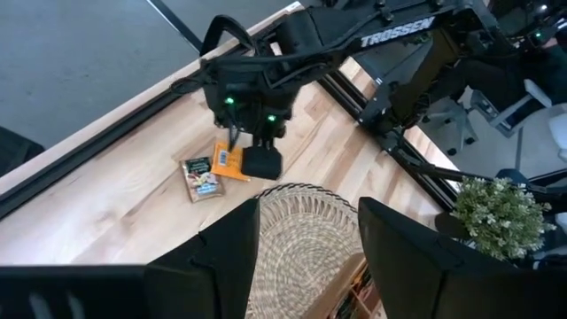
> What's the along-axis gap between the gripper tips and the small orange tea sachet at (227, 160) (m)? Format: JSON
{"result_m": 0.40}
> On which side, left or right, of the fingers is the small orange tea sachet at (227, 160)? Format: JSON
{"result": "left"}
